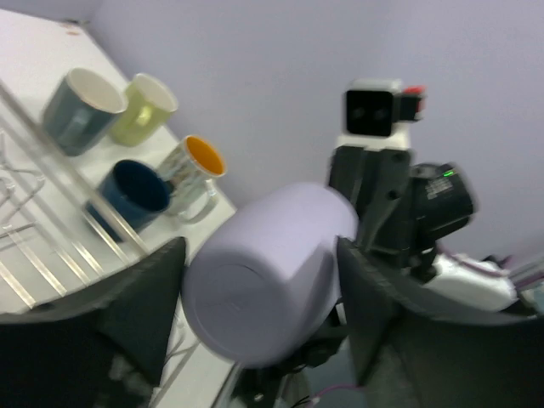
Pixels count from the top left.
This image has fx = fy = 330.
Starting your eye at the dark blue mug in the image and moving it to the cup, does your gaze move right or left?
Options: right | left
right
To get the dark blue mug out of the picture by the longest sideways route, do I slide it right or left?
Options: left | right
right
If you slide a sheet of paper down over the printed photo from its top edge, which of the dark blue mug or the cup gets hidden first?
Options: the cup | the dark blue mug
the dark blue mug
If the robot collected items in top-down order as shown in the photo, which of the dark blue mug or the cup would be collected earlier?
Options: the cup | the dark blue mug
the dark blue mug
If a portrait-mode effect kept the foreground crisp and blurred the background, which of the cup or the dark blue mug would end up blurrier?
Options: the dark blue mug | the cup
the dark blue mug
